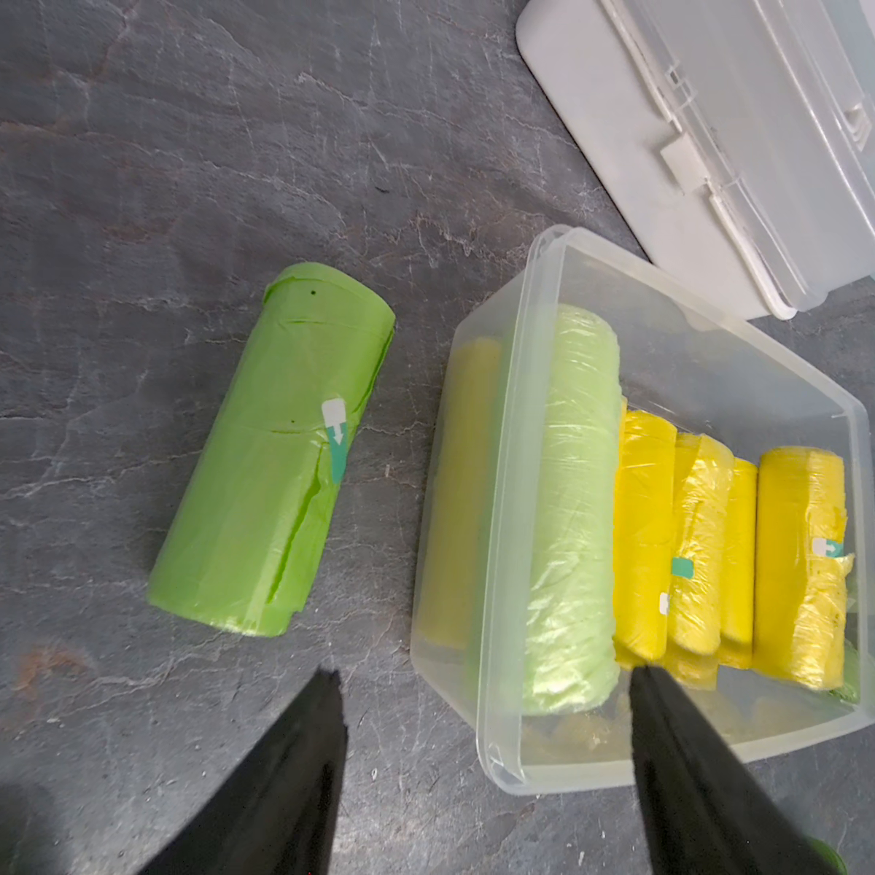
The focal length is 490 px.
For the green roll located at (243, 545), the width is 2 inches.
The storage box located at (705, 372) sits 12 inches from the camera.
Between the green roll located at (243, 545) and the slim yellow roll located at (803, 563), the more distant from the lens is the slim yellow roll.
